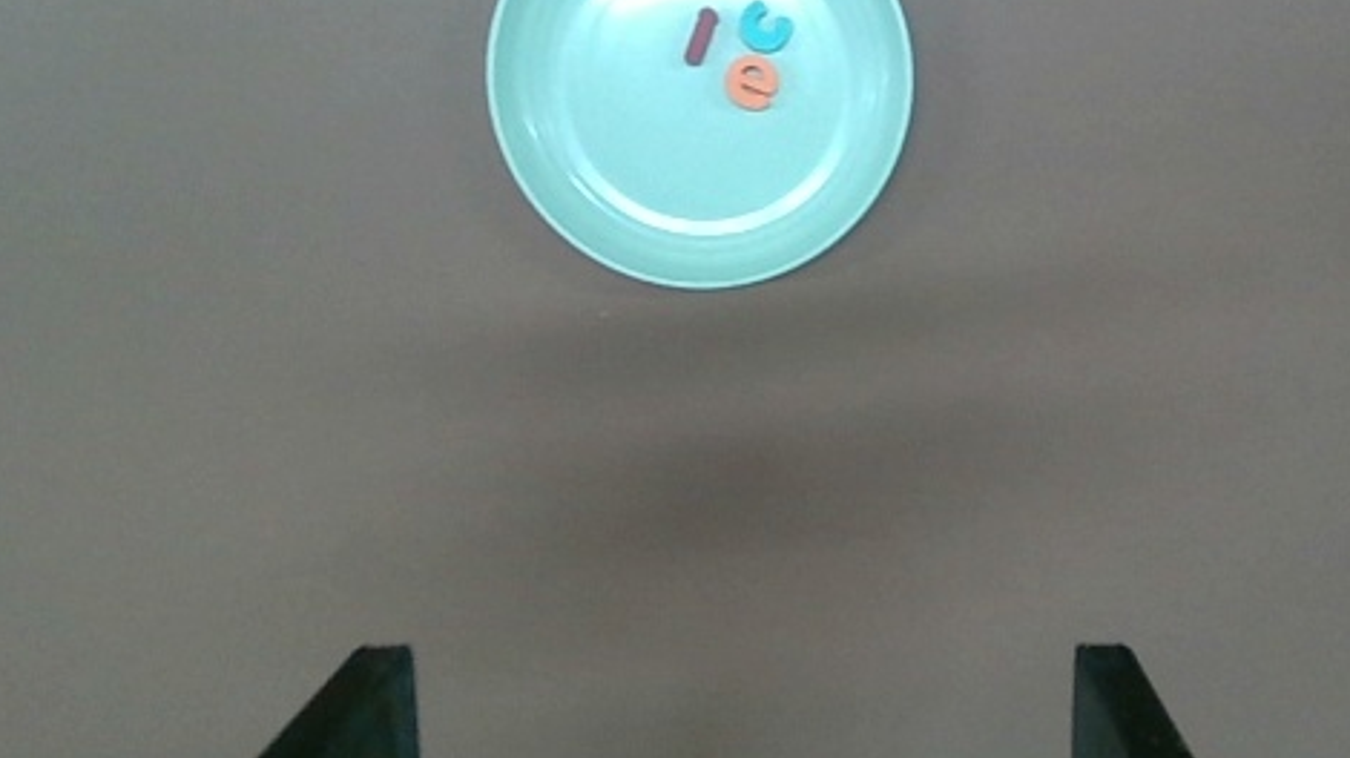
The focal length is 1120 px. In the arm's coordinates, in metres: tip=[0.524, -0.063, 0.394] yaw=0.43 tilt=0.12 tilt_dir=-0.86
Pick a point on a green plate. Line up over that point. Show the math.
Green plate: pixel (705, 150)
Spot straight below the gripper: (771, 218)
Gap right in the picture ≈ -0.031 m
Gap up in the picture ≈ 0.034 m
Picture right, in the arm's axes = (cos(yaw), sin(yaw)) = (cos(0.43), sin(0.43)) = (0.909, 0.417)
Picture up, in the arm's axes = (-sin(yaw), cos(yaw)) = (-0.417, 0.909)
Move = gap right × picture right + gap up × picture up = -0.031 × (0.909, 0.417) + 0.034 × (-0.417, 0.909) = (-0.042, 0.018) m
New position = tip + move = (0.524, -0.063) + (-0.042, 0.018) = (0.482, -0.045) m
Distance to move = √((-0.042)² + 0.018²) = 0.046 m
Already lined up (within 0.02 m)? 0.046 ≥ 0.02, so no
